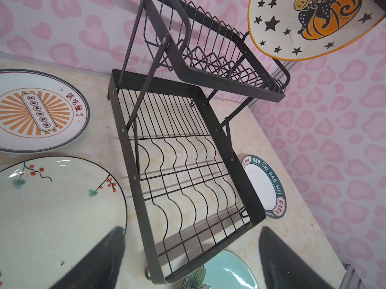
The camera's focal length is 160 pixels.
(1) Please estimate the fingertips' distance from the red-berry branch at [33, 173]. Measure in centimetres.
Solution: roughly 29.1 cm
